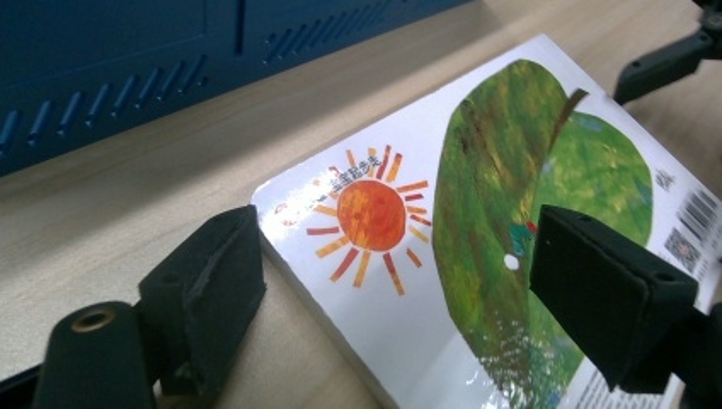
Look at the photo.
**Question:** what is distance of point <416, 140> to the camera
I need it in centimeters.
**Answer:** 13.4 cm

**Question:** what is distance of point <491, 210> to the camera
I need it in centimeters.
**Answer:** 12.9 cm

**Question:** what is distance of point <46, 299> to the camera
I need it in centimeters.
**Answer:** 8.8 cm

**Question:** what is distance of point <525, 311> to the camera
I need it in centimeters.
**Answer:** 11.2 cm

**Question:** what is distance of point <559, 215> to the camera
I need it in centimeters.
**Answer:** 8.5 cm

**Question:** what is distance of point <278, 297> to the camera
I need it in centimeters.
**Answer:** 10.3 cm

